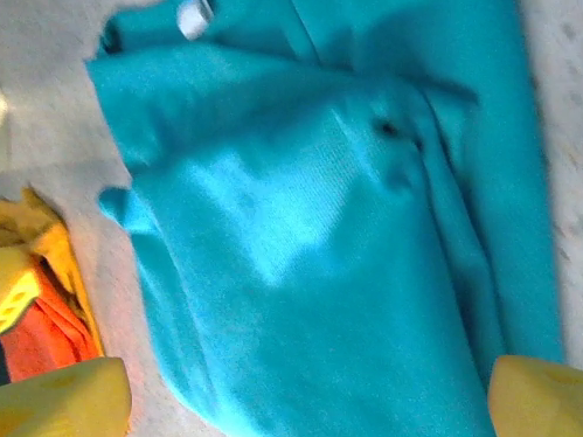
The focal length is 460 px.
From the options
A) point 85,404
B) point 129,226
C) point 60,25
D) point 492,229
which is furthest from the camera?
point 60,25

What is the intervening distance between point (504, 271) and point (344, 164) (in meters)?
0.058

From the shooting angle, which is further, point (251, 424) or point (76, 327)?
point (76, 327)

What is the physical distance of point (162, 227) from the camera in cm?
19.6

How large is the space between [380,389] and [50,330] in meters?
0.373

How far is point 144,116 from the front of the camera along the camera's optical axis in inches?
9.55

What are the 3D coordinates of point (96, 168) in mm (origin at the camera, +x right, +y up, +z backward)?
(-144, 37, -338)

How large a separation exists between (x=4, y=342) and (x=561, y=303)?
585mm

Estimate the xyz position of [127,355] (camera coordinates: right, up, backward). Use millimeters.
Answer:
(-145, -122, -409)

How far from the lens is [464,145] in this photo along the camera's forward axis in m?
0.131

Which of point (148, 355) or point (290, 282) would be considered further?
point (148, 355)

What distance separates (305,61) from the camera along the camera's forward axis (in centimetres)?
15.9

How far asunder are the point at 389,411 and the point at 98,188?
0.902ft

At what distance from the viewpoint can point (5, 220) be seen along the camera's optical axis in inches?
21.64

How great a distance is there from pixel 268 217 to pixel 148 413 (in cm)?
33.1

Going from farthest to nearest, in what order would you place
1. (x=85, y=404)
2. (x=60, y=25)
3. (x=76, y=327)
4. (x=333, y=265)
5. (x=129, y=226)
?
(x=76, y=327)
(x=60, y=25)
(x=129, y=226)
(x=333, y=265)
(x=85, y=404)

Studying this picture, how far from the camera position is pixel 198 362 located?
0.782ft

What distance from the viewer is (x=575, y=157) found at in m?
0.118

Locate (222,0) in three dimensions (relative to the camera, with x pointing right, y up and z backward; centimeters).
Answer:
(-2.8, 8.8, -18.2)

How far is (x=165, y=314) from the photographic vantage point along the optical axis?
0.260m

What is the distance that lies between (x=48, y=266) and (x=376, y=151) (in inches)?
15.42

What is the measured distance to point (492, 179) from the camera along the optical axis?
0.129 metres

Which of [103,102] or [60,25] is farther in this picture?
[60,25]
